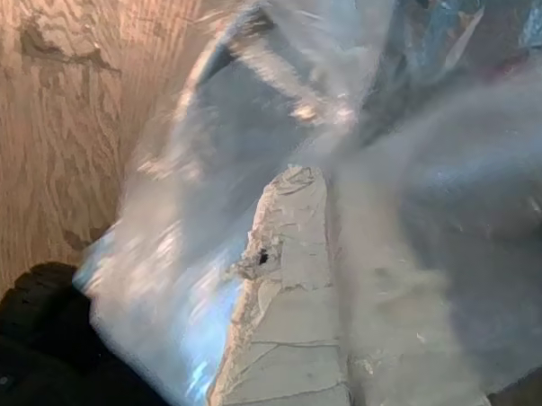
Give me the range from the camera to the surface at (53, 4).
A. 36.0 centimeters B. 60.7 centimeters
B
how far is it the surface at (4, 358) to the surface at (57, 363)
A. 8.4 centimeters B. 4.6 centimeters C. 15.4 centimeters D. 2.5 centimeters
B
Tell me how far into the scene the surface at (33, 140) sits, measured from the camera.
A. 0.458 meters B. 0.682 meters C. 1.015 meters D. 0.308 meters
B
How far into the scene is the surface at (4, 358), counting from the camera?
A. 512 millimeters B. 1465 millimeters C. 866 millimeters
A
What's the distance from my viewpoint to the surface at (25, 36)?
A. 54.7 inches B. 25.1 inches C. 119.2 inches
B
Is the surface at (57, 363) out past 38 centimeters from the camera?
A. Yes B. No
A
